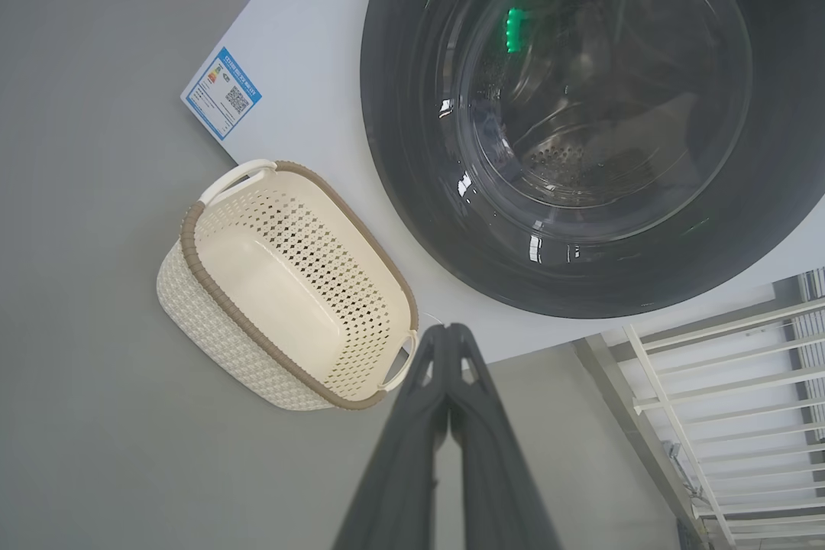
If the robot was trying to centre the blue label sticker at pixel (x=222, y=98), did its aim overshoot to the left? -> No
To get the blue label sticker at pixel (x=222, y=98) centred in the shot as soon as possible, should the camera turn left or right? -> Left
